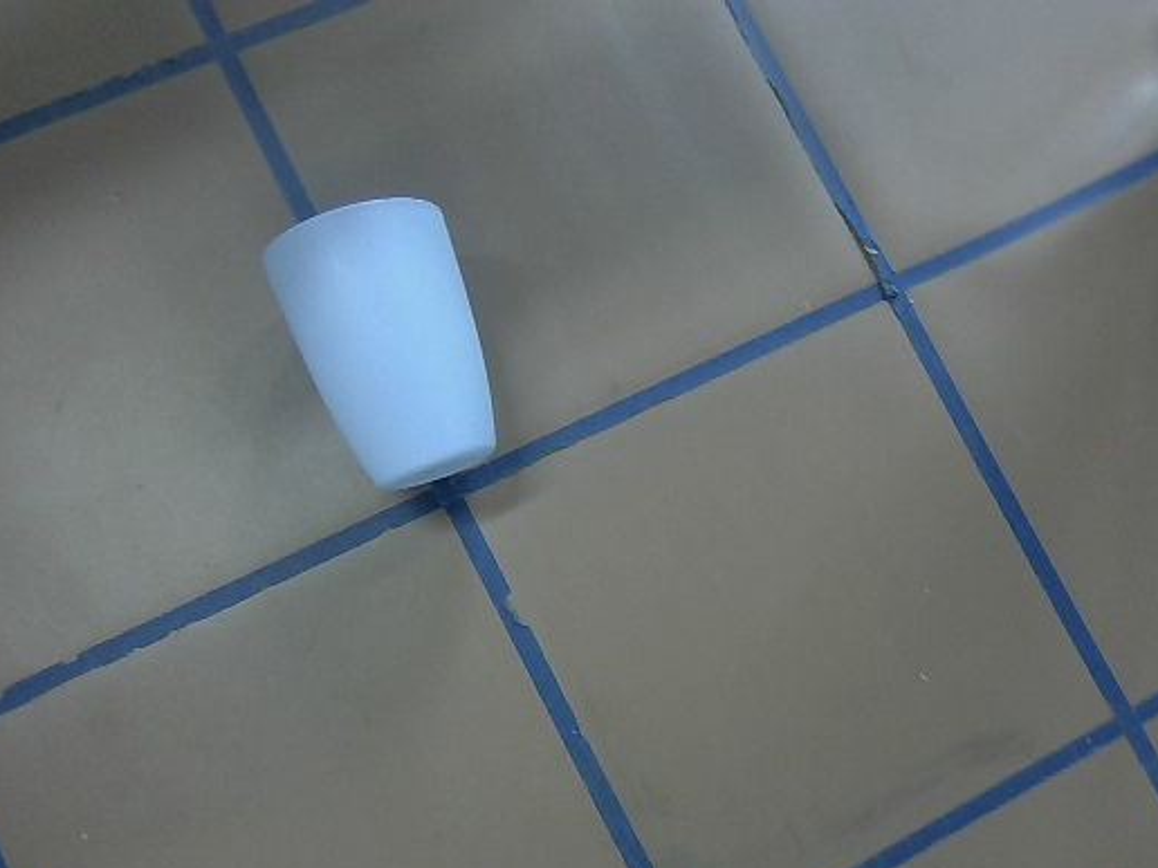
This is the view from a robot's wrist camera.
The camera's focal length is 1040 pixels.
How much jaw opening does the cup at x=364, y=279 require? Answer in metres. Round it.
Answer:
0.07
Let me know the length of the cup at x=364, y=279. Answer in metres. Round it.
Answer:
0.11
